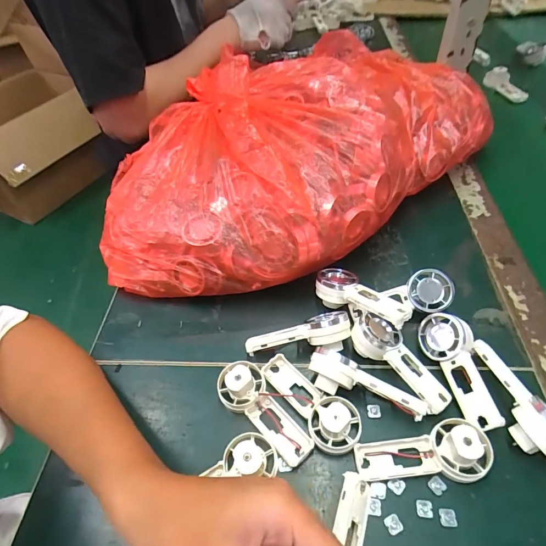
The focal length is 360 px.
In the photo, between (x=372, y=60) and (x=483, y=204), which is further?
(x=372, y=60)

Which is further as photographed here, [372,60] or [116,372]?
[372,60]

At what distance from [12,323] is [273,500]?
0.857 ft

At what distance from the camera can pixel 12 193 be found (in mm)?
1415

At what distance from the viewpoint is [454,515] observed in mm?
241

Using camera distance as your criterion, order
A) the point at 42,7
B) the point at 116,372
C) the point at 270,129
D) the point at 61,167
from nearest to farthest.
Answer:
the point at 116,372, the point at 270,129, the point at 42,7, the point at 61,167

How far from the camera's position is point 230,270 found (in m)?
0.34

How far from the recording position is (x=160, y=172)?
40.0cm

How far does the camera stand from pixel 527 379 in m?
0.30

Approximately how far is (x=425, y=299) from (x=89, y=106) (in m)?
0.53

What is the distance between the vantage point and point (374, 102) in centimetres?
36.2

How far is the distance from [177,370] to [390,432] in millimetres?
190

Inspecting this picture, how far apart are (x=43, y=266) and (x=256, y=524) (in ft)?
6.19

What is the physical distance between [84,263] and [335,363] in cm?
172.7

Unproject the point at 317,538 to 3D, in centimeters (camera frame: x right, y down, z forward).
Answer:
(2.1, 12.7, 17.0)

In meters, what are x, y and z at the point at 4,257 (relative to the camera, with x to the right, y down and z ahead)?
(-1.254, -0.073, 1.666)

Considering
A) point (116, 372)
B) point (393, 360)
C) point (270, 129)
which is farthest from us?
point (270, 129)

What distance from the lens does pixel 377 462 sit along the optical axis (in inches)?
10.30

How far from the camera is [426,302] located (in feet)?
1.06

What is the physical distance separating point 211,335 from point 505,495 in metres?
0.26

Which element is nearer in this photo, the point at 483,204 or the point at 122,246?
the point at 122,246

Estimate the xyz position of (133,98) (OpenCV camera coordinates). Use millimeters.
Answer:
(-195, -244, 497)

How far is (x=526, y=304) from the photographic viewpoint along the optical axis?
0.34 meters
